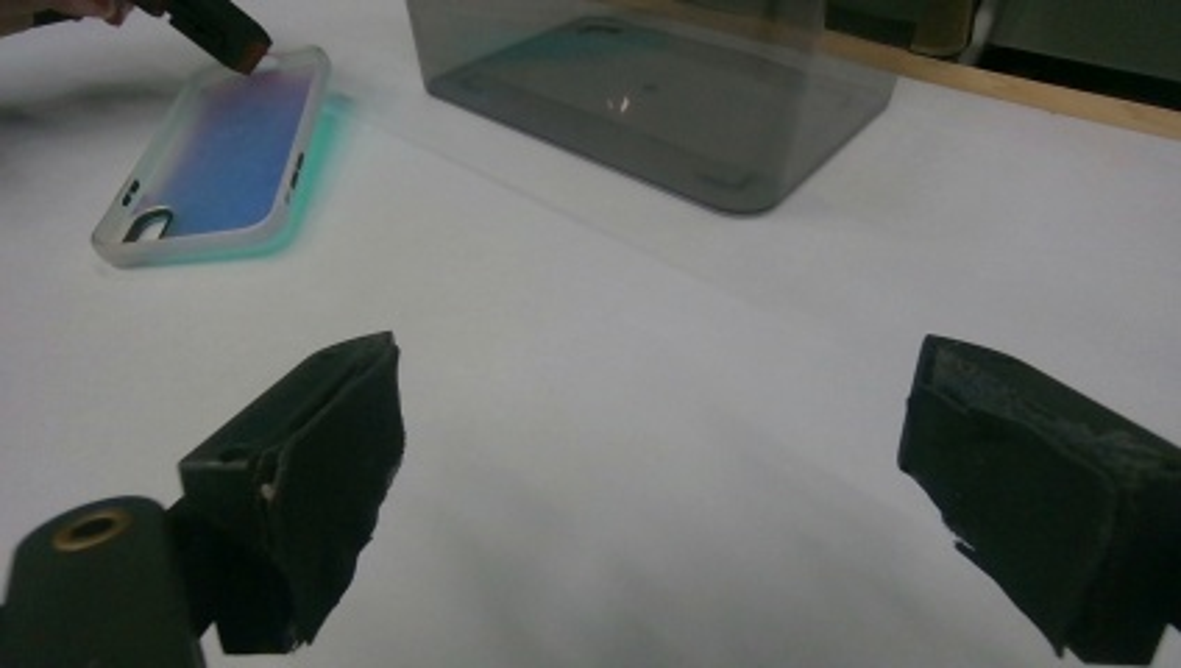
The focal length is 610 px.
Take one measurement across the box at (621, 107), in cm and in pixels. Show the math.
Physical span ≈ 22.3 cm
Edge pixels: (463, 107), (884, 107)
Apparent span = 884 - 463 = 421 px
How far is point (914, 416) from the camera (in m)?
0.09
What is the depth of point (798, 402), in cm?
18.9
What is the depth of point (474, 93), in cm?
32.0
